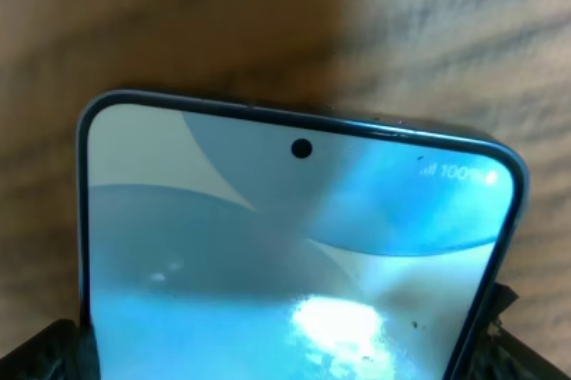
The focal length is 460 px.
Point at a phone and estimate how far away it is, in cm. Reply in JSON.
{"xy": [296, 233], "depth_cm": 8.3}
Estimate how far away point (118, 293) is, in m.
0.090
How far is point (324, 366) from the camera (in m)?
0.093
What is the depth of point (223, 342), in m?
0.093
